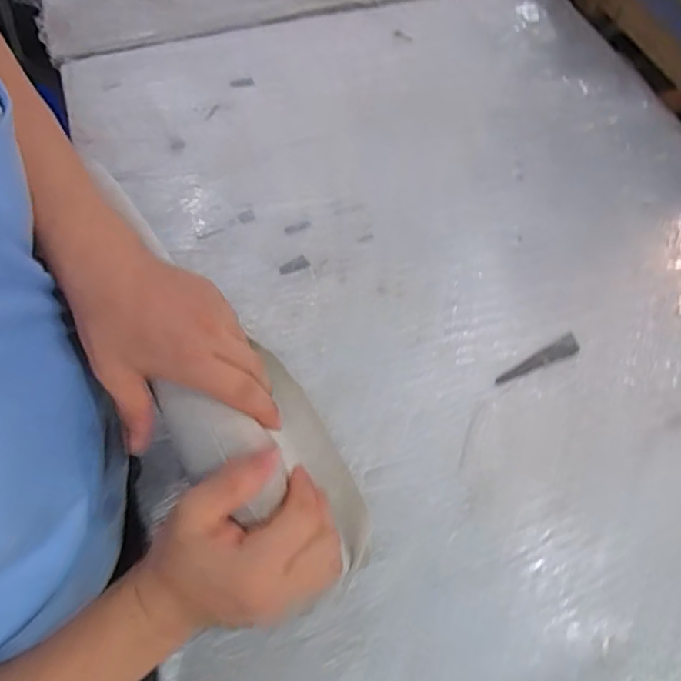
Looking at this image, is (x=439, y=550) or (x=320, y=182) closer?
(x=439, y=550)

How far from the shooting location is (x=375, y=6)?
1.26 meters

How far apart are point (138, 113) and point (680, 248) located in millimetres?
1056

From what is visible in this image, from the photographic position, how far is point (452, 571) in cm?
70.6

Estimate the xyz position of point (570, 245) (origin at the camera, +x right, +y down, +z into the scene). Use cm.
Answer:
(41.1, -17.1, 95.9)

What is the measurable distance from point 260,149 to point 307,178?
0.384 feet

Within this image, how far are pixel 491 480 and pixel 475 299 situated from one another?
290 millimetres

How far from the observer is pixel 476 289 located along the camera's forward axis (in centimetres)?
88.8

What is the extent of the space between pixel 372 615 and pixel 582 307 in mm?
571

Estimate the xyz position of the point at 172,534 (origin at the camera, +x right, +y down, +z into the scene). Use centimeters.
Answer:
(-10.3, 11.9, 33.0)

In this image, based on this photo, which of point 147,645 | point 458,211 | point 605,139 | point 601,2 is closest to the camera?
point 147,645

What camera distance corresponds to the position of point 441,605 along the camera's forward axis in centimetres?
68.7

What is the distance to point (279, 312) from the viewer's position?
33.93 inches

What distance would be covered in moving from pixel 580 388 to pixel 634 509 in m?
0.18

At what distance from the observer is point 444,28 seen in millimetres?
1212

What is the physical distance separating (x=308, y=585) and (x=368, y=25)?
49.30 inches

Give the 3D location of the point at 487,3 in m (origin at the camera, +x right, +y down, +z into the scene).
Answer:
(0.352, -0.809, 1.260)

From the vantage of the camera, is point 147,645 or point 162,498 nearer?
point 147,645

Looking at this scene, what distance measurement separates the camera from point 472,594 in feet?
2.27

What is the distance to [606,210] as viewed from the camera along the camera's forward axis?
1012 mm

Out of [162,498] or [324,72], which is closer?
[162,498]

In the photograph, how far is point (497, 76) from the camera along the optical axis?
3.742ft

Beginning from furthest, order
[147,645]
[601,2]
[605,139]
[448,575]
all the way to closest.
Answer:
1. [601,2]
2. [605,139]
3. [448,575]
4. [147,645]
